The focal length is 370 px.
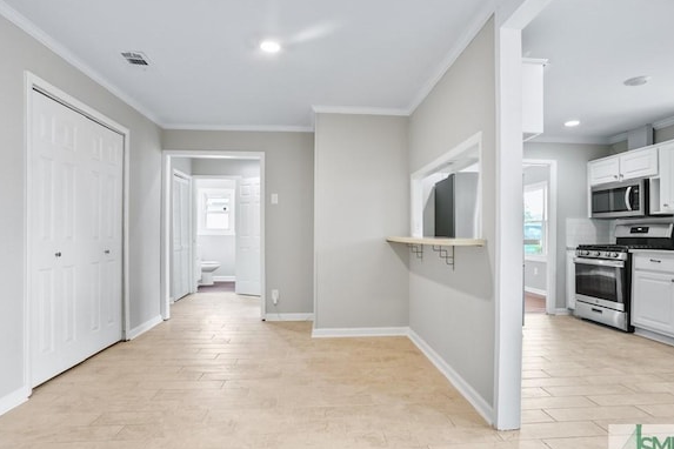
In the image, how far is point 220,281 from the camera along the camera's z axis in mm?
8239

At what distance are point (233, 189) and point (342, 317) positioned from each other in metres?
5.39

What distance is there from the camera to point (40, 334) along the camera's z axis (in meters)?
2.66

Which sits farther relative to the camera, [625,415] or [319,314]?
[319,314]

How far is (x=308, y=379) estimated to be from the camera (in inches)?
109

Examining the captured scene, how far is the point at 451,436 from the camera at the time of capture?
196cm

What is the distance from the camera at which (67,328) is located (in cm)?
295

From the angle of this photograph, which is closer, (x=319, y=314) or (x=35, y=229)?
(x=35, y=229)

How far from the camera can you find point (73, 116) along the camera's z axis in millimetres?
2994

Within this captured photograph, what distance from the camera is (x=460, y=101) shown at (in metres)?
2.59

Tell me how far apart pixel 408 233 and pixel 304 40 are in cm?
217

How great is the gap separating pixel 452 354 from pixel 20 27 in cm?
361

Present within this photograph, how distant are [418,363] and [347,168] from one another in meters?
2.06

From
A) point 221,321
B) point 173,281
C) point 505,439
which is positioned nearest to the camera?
point 505,439

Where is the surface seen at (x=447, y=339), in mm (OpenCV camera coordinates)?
(852, 882, 2812)

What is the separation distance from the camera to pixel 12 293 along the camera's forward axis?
236 cm

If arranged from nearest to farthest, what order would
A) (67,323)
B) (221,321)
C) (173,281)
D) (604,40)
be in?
1. (604,40)
2. (67,323)
3. (221,321)
4. (173,281)

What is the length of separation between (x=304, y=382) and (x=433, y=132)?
2279 mm

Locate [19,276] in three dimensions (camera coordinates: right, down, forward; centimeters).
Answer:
(-198, 33, 241)

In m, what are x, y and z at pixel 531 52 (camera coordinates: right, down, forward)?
(1.43, -1.27, 2.67)

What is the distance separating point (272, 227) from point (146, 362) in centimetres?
204

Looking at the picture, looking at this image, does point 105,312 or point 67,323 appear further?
point 105,312

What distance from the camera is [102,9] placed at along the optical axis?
227cm
